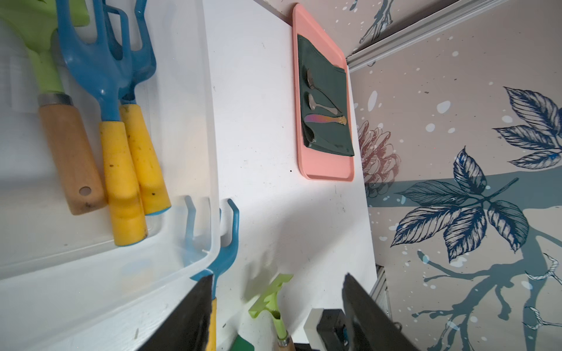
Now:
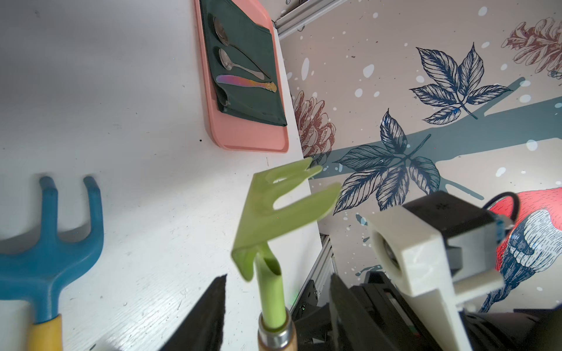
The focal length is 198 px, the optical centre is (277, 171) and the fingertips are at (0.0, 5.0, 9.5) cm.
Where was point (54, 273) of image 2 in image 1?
[216, 267]
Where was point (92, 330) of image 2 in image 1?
[224, 312]
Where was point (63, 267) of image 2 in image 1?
[220, 263]
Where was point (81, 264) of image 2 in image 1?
[227, 262]
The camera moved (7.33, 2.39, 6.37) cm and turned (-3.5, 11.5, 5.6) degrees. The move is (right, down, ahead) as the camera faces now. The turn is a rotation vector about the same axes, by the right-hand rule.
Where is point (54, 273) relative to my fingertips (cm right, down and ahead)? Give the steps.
Match in image 1: (216, 267)
Lens distortion: small
Corrected for the turn = (216, 267) rotated by (3.5, -11.5, -5.6) degrees = (182, 267)
Parallax in x = 182 − 54 = 128 px
Pixels from centre = 182 − 277 = -95 px
Depth = (focal length × move right − pixels from centre × move ahead) ÷ parallax = (198 × 7.33 − (-95) × 6.37) ÷ 128 = (1451.34 − (-605.15)) ÷ 128 = 2056.49 ÷ 128 = 16.1 cm
Right of the camera ≈ -18.3 cm
Down from the camera ≈ 7.9 cm
Offset = (right, down, depth) − fingertips = (-18.3, 7.9, 16.1) − (0.0, 5.0, 9.5) = (-18.3, 2.9, 6.6) cm
Between the fingers? no
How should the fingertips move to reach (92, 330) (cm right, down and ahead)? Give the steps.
Match in image 1: (224, 312)
Lens distortion: small
Corrected for the turn = (224, 312) rotated by (3.5, -11.5, -5.6) degrees = (196, 310)
Parallax in x = 196 − 92 = 104 px
Pixels from centre = 196 − 277 = -81 px
Depth = (focal length × move right − pixels from centre × move ahead) ÷ parallax = (198 × 7.33 − (-81) × 6.37) ÷ 104 = (1451.34 − (-515.97)) ÷ 104 = 1967.31 ÷ 104 = 18.9 cm
Right of the camera ≈ -17.8 cm
Down from the camera ≈ 14.4 cm
Offset = (right, down, depth) − fingertips = (-17.8, 14.4, 18.9) − (0.0, 5.0, 9.5) = (-17.8, 9.4, 9.4) cm
Between the fingers? no
